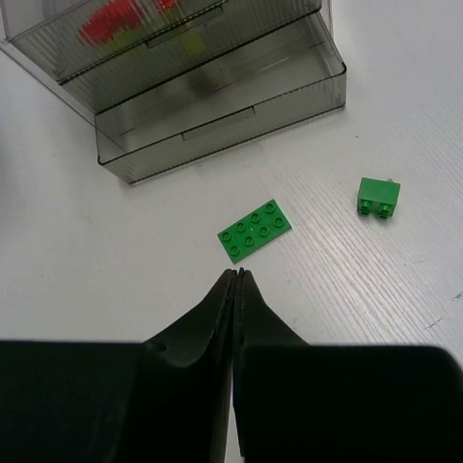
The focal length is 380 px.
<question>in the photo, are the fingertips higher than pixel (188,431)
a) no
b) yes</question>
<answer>b</answer>
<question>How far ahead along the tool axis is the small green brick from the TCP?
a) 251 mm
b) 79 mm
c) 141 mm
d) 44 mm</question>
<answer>c</answer>
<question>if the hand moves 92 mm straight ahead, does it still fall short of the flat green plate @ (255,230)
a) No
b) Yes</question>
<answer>b</answer>
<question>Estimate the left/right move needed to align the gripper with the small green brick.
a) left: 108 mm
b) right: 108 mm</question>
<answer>b</answer>
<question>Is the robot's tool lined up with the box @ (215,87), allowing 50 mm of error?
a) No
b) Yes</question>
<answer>a</answer>
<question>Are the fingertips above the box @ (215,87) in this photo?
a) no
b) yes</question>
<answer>a</answer>
